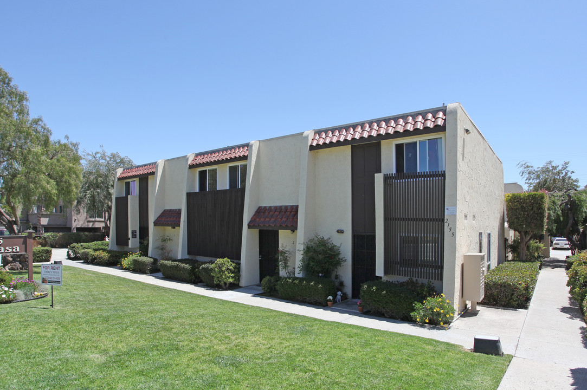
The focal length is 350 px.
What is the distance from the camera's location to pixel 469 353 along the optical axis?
6738 mm

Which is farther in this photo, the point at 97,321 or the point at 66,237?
the point at 66,237

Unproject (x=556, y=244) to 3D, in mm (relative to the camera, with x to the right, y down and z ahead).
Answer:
(28923, 5397, 38625)

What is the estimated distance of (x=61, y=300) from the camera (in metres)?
9.71

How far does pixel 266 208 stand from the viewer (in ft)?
47.1

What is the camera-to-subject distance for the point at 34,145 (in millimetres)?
15188

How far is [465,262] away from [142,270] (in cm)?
1498

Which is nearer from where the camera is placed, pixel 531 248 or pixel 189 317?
pixel 189 317

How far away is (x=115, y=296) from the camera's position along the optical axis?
11070mm

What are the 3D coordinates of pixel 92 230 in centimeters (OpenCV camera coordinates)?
(-2454, 433, 4284)

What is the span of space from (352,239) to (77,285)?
1003cm

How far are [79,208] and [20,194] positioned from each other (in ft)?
68.5

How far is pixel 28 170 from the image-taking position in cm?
1471

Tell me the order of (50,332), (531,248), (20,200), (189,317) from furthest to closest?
(531,248), (20,200), (189,317), (50,332)

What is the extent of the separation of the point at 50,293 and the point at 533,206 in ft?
69.3

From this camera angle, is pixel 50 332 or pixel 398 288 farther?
pixel 398 288

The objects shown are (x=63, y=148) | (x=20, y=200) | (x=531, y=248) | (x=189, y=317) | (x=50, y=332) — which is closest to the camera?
(x=50, y=332)

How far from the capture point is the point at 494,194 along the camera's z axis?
15891 millimetres

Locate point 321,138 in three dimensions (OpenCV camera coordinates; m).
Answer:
(1.02, -2.04, 12.65)

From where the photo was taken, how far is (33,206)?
15.7 m

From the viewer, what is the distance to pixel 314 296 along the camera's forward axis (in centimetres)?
1138

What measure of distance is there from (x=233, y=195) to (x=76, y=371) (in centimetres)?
1048

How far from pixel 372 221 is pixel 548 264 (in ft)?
62.3
